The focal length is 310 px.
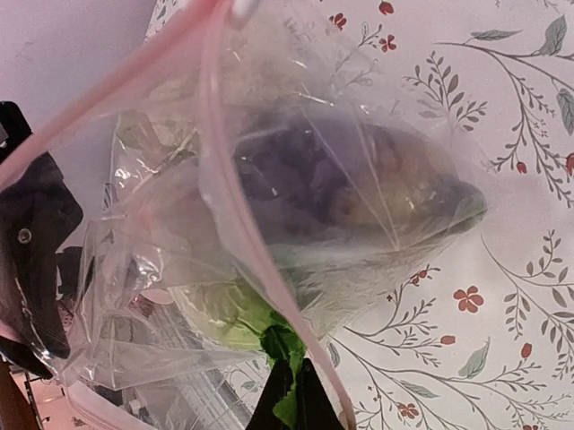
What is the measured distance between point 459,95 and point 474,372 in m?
0.160

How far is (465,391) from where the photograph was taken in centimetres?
14.6

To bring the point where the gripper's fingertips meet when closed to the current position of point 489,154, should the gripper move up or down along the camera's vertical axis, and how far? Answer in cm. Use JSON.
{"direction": "up", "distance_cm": 8.3}

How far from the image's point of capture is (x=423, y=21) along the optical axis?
14.5cm

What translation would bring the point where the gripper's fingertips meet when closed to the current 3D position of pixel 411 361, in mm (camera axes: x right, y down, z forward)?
(79, 43, 79)

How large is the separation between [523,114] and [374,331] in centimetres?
16.1

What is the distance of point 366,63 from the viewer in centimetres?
17.2

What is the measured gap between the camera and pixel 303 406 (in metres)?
0.067

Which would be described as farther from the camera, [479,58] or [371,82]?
[371,82]

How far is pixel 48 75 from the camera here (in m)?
0.387

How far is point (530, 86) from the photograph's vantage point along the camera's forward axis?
112 mm

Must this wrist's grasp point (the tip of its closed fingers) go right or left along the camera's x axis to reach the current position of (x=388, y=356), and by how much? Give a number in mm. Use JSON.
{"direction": "right", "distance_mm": 66}

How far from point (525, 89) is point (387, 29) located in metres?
0.092

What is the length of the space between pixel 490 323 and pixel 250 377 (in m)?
0.246

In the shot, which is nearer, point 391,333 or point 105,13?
point 391,333

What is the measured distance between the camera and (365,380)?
0.646 ft

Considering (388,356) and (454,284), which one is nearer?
(454,284)

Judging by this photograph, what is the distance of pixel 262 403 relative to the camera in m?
0.066

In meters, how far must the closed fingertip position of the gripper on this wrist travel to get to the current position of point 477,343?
0.121

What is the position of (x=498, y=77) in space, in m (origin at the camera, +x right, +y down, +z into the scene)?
(0.110, -0.071, 0.123)

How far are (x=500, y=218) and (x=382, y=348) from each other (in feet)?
0.373

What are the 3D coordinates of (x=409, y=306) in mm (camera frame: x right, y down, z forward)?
(74, 57, 172)

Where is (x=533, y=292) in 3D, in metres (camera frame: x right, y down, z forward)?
(0.128, 0.041, 0.121)

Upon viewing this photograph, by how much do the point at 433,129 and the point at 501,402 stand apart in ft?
0.554

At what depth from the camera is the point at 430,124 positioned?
150mm

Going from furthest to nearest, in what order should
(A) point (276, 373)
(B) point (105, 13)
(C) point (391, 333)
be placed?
(B) point (105, 13) > (C) point (391, 333) > (A) point (276, 373)

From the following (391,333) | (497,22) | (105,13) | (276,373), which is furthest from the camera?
(105,13)
